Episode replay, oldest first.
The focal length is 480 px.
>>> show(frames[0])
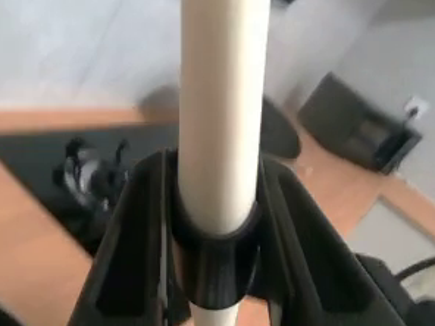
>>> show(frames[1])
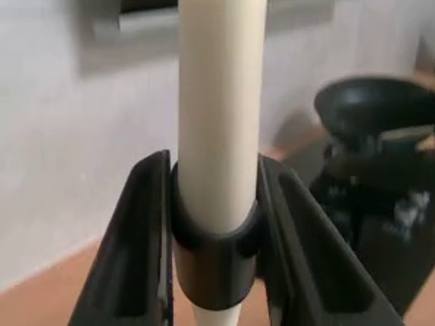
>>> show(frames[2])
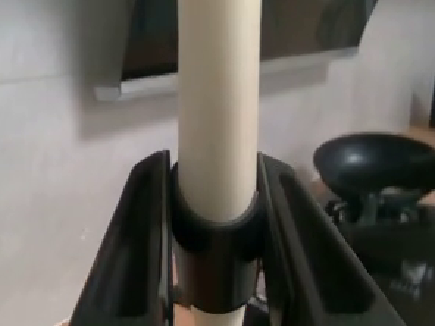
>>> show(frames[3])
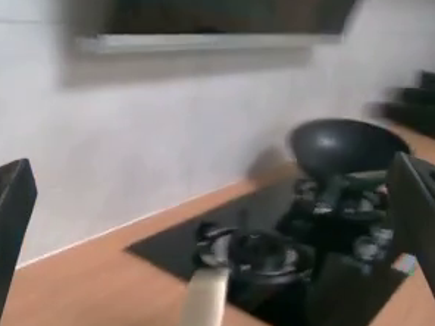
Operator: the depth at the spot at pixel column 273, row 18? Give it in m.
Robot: Approx. 0.966 m
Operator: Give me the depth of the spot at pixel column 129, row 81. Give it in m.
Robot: Approx. 0.899 m
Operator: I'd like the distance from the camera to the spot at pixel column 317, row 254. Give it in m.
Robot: Approx. 1.002 m
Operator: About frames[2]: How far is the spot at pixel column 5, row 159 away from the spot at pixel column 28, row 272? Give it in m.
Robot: Approx. 0.191 m
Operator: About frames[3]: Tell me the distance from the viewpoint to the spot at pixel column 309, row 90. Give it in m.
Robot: Approx. 1.454 m
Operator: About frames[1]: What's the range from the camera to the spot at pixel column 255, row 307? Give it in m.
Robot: Approx. 0.683 m
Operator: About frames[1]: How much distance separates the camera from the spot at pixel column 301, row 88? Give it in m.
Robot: Approx. 1.192 m
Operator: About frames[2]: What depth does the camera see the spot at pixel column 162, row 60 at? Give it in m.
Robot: Approx. 0.677 m
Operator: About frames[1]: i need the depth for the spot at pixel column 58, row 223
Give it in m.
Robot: Approx. 0.802 m
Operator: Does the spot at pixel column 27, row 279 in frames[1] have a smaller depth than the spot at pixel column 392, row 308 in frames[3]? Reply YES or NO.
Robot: YES
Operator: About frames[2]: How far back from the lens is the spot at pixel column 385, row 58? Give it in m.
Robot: Approx. 1.466 m
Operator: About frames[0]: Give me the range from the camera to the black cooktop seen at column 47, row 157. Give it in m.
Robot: Approx. 0.758 m
